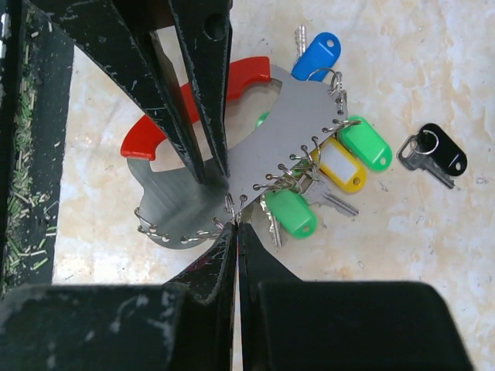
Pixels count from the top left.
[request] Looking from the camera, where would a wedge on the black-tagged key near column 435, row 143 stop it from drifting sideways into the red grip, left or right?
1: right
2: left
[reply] 2
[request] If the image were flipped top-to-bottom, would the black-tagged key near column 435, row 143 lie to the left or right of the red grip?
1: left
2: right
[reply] 2
